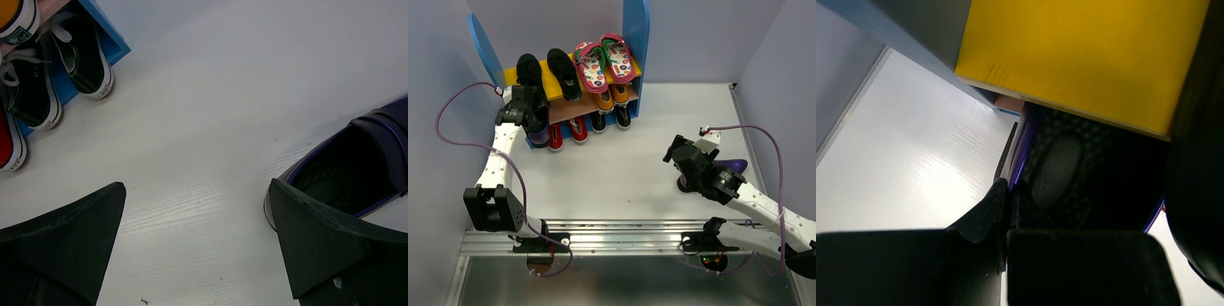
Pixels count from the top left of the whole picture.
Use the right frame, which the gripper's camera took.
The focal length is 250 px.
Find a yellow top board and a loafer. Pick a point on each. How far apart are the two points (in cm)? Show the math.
Yellow top board: at (1083, 57), depth ≈ 6.4 cm
Loafer: at (1071, 172), depth ≈ 17.3 cm
Gap in the image plane ≈ 4.1 cm
Depth gap = 17.3 - 6.4 = 10.9 cm
Distance = sqrt(gap in the image plane^2 + depth gap^2) = sqrt(4.1^2 + 10.9^2) = 11.6 cm
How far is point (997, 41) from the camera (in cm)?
6.2
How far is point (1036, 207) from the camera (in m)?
0.098
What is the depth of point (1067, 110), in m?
0.072
